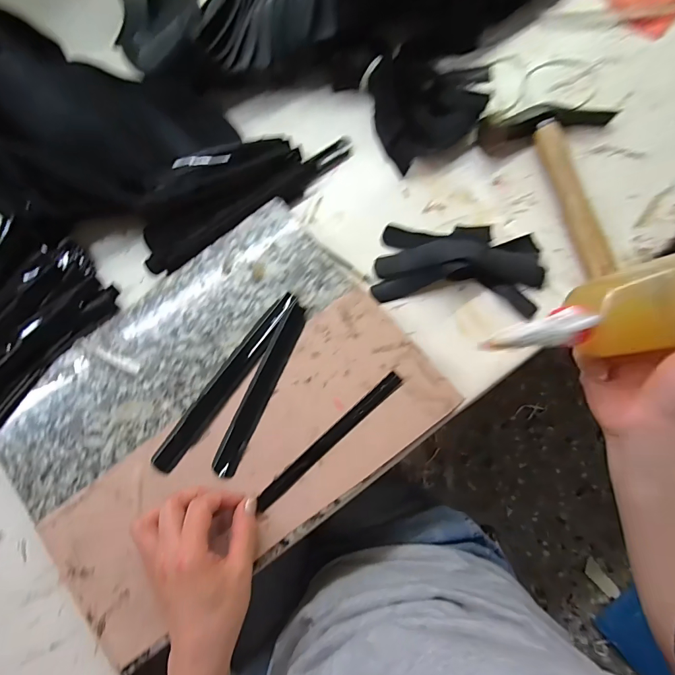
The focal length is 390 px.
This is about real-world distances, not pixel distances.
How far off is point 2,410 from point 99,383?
0.100 metres

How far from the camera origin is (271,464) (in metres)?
0.338

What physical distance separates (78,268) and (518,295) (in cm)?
46.0

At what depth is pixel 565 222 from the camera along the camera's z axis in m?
0.451

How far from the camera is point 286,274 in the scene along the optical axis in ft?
1.307

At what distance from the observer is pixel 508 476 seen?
1.044m

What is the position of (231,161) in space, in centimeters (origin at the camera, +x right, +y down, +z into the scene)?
(-11.9, -18.6, 43.3)

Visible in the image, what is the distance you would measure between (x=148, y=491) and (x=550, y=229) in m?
0.476

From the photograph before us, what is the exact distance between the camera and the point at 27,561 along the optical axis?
1.047ft

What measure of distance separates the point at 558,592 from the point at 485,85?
1.094m

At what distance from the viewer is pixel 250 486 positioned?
1.073 ft

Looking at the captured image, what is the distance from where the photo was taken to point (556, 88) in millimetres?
507

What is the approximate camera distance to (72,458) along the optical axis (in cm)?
33.1

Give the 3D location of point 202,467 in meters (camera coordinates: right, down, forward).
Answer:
(-0.125, 0.119, 0.332)

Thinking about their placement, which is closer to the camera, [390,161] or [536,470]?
[390,161]

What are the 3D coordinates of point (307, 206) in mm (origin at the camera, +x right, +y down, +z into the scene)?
(-39, -142, 452)

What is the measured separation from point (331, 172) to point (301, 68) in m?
0.120

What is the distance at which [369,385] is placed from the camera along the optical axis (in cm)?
36.6

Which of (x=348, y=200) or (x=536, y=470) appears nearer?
(x=348, y=200)

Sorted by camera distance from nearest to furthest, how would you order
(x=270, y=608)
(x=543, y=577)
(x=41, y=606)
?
(x=41, y=606) → (x=270, y=608) → (x=543, y=577)

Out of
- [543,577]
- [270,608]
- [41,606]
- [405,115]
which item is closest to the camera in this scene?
[41,606]

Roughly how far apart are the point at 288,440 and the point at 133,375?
0.164m

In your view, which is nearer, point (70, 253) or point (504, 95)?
point (70, 253)
